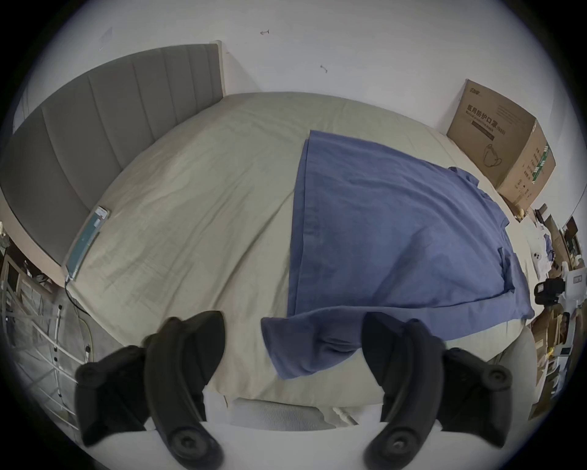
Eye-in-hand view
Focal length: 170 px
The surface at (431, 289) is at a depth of 16.3 cm.
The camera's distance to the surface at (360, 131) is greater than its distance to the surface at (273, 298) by 26.1 cm.
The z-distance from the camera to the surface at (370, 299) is 16.2 cm.
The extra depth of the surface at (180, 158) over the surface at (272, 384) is 19.6 cm.
